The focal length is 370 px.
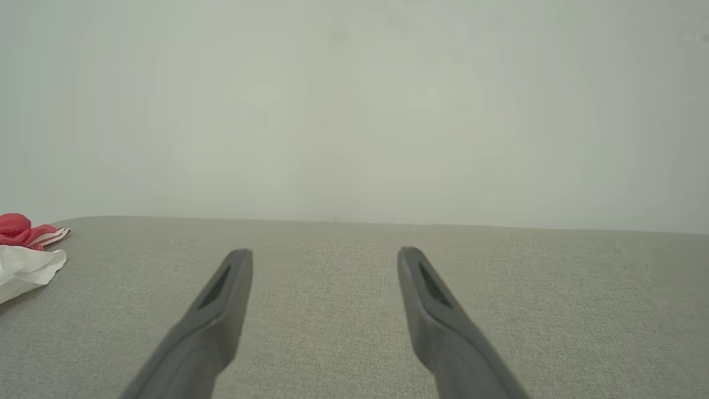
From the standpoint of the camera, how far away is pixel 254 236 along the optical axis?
1.427 feet

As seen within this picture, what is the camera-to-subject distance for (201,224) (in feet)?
1.60

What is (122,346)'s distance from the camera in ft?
0.90

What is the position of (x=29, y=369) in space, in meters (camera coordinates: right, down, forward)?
(-0.255, 0.133, 0.260)

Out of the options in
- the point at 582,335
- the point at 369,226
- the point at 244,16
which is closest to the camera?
the point at 582,335

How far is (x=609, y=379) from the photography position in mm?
228

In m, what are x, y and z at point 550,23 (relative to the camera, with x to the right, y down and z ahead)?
(0.245, -0.220, 0.473)

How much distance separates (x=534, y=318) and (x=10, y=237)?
55.5 centimetres

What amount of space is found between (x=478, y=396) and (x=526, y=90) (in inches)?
20.45

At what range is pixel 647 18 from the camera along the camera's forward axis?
449 millimetres

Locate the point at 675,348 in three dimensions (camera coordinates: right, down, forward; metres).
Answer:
(0.221, 0.102, 0.247)

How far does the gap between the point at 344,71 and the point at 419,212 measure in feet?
0.81

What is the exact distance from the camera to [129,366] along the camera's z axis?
0.26 metres

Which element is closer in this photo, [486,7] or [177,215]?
[486,7]

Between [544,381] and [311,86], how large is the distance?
474 mm

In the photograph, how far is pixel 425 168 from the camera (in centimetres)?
57.2

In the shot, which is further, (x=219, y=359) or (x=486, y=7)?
(x=486, y=7)

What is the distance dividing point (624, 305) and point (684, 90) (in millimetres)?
349

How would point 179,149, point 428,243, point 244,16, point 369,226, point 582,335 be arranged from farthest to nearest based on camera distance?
1. point 179,149
2. point 244,16
3. point 369,226
4. point 428,243
5. point 582,335

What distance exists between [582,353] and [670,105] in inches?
16.02

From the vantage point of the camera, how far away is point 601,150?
0.51 meters

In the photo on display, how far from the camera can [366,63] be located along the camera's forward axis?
53.3 centimetres

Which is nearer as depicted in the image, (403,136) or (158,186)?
(403,136)
